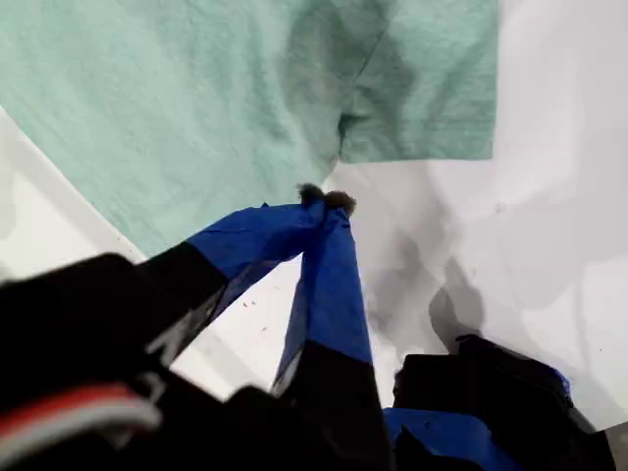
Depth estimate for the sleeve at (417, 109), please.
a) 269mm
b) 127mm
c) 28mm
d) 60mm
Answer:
a
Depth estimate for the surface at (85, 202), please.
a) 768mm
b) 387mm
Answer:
b
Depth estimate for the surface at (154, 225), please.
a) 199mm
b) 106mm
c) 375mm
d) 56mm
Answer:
c
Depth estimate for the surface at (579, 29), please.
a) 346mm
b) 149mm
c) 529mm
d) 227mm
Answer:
d
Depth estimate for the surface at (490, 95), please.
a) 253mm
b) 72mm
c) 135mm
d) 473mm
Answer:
a
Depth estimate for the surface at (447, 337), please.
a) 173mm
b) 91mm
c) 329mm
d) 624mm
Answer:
c
